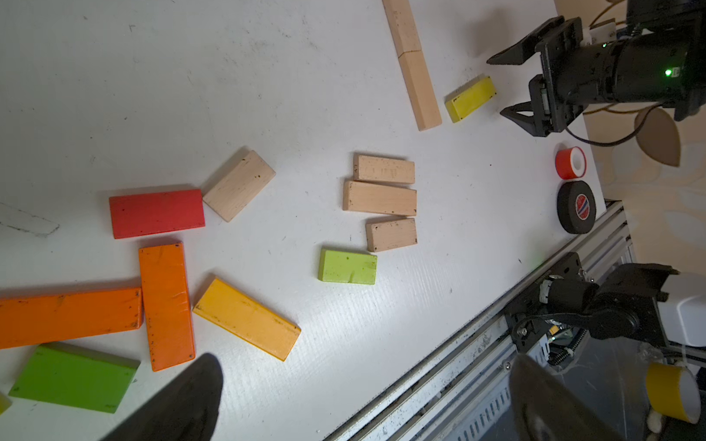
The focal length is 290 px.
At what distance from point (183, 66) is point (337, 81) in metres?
0.14

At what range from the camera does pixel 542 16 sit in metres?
0.48

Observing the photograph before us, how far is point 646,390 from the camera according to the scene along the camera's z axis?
567mm

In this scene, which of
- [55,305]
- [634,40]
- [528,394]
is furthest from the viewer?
[634,40]

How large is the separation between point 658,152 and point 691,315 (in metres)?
0.38

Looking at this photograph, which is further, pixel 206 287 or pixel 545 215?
pixel 545 215

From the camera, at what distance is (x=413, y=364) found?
1.131ft

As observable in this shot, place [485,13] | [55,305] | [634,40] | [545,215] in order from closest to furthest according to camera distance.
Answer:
[55,305] < [634,40] < [485,13] < [545,215]

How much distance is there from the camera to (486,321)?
1.296 feet

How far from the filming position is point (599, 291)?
14.25 inches

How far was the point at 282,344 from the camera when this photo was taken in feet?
0.88

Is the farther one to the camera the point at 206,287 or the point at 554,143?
the point at 554,143

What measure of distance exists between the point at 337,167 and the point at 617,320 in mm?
371

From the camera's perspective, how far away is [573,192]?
46.9 cm

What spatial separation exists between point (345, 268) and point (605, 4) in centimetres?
66.1

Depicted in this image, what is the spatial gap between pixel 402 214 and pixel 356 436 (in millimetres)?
224

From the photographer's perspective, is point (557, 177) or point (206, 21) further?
point (557, 177)

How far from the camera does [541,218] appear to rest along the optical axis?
1.507 feet

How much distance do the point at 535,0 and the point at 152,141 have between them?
61.6 centimetres

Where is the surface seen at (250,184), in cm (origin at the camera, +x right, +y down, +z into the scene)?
(-9.0, -3.0, 26.1)

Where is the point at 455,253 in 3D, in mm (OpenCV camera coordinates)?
(135, 40, 378)

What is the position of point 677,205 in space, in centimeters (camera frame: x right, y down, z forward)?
(60.3, -2.7, 50.9)

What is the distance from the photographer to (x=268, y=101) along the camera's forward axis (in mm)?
283
